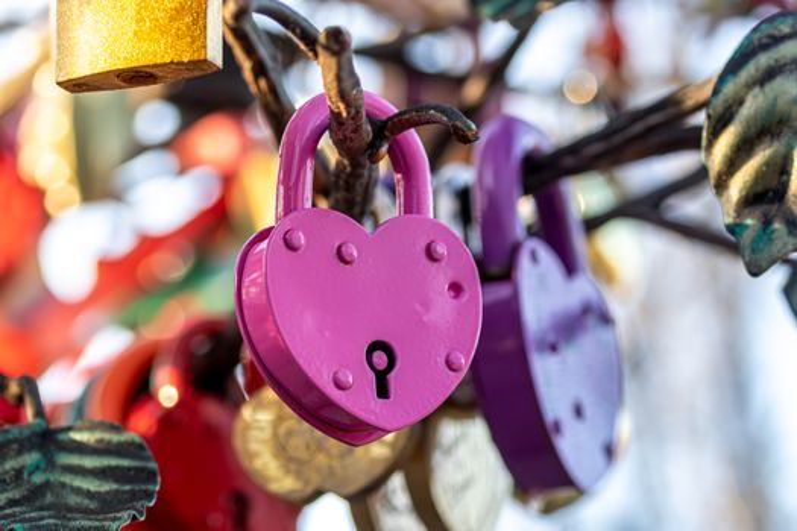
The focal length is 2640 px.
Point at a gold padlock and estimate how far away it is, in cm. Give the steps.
Position in the image: (308, 454)
Opposite edges: (233, 436), (390, 472)
Size in the image = √((390 − 233)² + (472 − 436)²) = 161 px
Physical size ≈ 3.8 cm
Depth = focal length × physical size ÷ size in the image = 2640 × 3.8 ÷ 161 = 62.3 cm
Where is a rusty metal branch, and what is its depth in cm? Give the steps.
Position in the image: (626, 138)
Opposite edges: (524, 181), (706, 103)
Size in the image = √((706 − 524)² + (181 − 103)²) = 198 px
Physical size ≈ 4.6 cm
Depth = focal length × physical size ÷ size in the image = 2640 × 4.6 ÷ 198 = 61.3 cm
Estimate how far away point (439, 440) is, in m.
0.654
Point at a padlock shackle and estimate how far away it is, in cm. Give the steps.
Position in the image: (507, 193)
Opposite edges: (491, 120), (570, 273)
Size in the image = √((570 − 491)² + (273 − 120)²) = 172 px
Physical size ≈ 4.2 cm
Depth = focal length × physical size ÷ size in the image = 2640 × 4.2 ÷ 172 = 64.5 cm
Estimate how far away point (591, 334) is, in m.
0.643
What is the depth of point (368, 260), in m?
0.515
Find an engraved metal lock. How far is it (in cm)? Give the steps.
Position in the image: (542, 326)
Opposite edges: (509, 117), (567, 484)
Size in the image = √((567 − 509)² + (484 − 117)²) = 372 px
Physical size ≈ 8.9 cm
Depth = focal length × physical size ÷ size in the image = 2640 × 8.9 ÷ 372 = 63.2 cm
